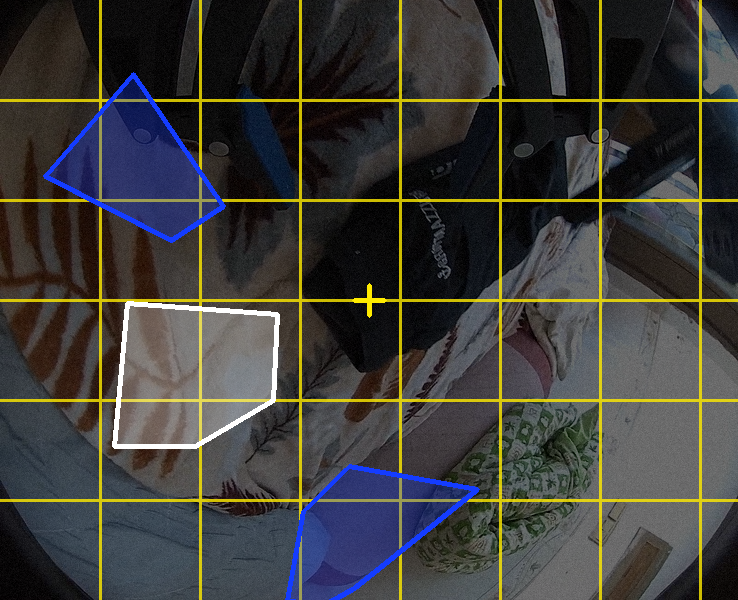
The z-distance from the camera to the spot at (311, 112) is 4.6 in.
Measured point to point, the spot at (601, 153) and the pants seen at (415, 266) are 32.9 in apart.
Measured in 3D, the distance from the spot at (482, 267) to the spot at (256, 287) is 6.5 in.
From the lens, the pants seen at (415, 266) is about 6.2 in away.
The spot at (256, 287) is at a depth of 5.8 in.
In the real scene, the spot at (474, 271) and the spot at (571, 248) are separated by 23.5 in, point to point.
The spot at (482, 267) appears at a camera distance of 8.4 in.
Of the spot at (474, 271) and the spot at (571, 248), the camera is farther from the spot at (571, 248).
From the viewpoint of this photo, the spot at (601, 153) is 22.1 in away.
